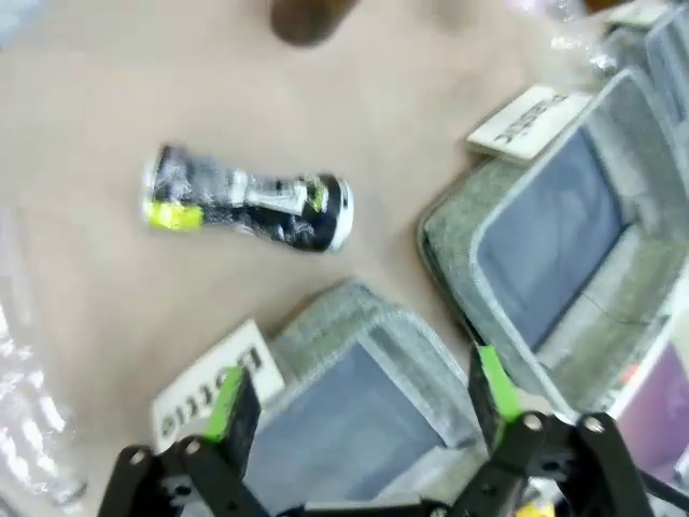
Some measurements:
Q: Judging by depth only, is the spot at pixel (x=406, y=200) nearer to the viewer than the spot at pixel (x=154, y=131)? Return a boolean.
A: False
